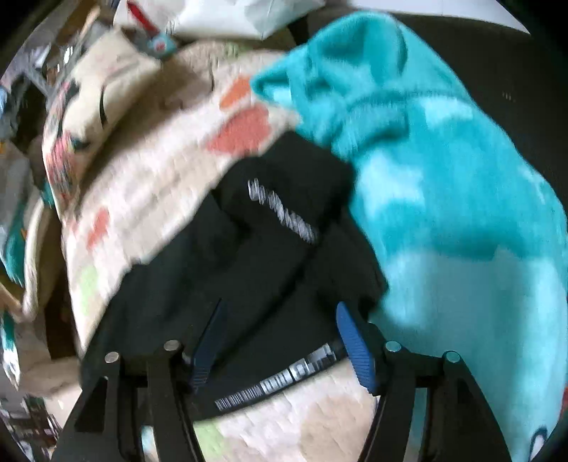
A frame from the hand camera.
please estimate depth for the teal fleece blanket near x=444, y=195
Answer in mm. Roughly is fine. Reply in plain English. Around 115 millimetres.
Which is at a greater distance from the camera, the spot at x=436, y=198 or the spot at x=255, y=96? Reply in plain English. Probably the spot at x=255, y=96.
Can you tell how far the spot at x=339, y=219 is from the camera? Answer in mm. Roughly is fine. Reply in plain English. The camera is 181 millimetres from the spot at x=339, y=219.
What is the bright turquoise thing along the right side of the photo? It is a piece of soft, fuzzy turquoise fabric.
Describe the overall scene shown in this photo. A robot's or hand-held gripper reaches in from the bottom edge toward a heap of soft fabric items. The pile includes dark folded cloth, pale patterned fabric and bright coloured material. Sunlight and shadow make a striped pattern across much of it.
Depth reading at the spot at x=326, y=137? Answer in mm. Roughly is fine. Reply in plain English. I'd say 171 millimetres.
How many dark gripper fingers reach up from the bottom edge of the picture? Two gripper fingers reach up from the bottom edge.
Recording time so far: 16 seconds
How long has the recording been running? 16 seconds
